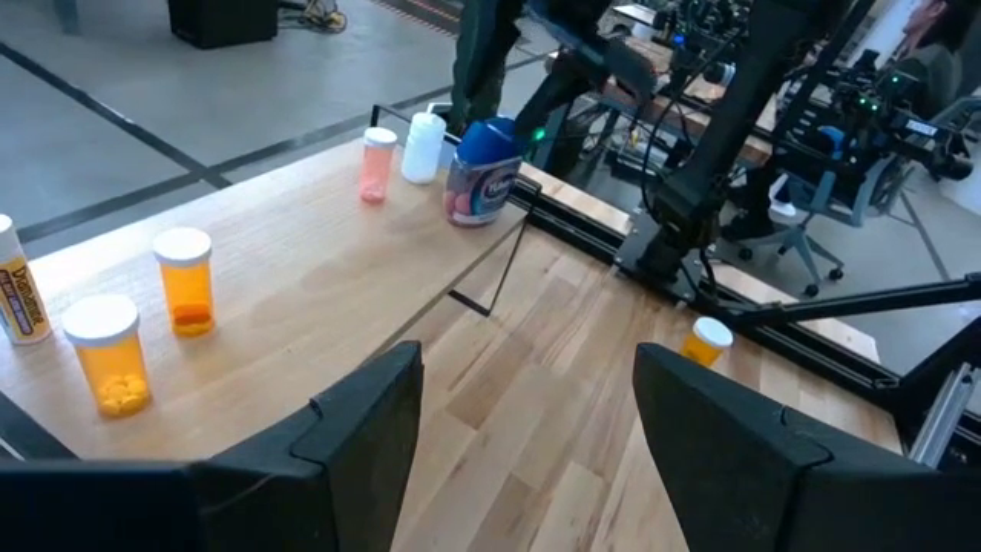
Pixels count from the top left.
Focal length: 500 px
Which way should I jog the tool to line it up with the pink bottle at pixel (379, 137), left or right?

Hmm, left.

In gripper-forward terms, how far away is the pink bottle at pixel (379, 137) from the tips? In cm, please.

33.4 centimeters more.

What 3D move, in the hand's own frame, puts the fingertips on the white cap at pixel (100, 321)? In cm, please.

In the gripper's own frame, the offset from the fingertips to the white cap at pixel (100, 321) is 18.1 centimeters to the left, 3.4 centimeters down and 9.7 centimeters forward.

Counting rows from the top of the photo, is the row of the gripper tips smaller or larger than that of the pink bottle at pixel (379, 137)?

The row number is larger for the gripper tips.

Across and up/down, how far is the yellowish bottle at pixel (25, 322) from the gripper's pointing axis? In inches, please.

Aligning the claw with the yellowish bottle at pixel (25, 322) in the gripper's frame takes 9.9 inches to the left and 2.0 inches down.

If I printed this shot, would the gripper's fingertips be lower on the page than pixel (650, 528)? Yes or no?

No.

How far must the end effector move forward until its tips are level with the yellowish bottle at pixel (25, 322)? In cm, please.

The yellowish bottle at pixel (25, 322) is 13.3 centimeters ahead.

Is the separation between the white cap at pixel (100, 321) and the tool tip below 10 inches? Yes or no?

Yes

